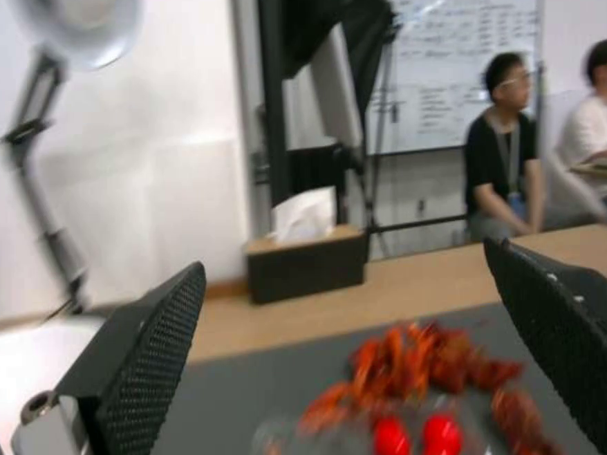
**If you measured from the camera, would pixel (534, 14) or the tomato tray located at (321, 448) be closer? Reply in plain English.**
The tomato tray located at (321, 448), it seems.

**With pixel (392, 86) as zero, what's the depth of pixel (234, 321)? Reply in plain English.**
Approximately -190.8 centimetres.

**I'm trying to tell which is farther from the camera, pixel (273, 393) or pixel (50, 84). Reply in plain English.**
It would be pixel (50, 84).

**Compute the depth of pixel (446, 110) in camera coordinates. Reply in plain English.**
Roughly 256.9 centimetres.

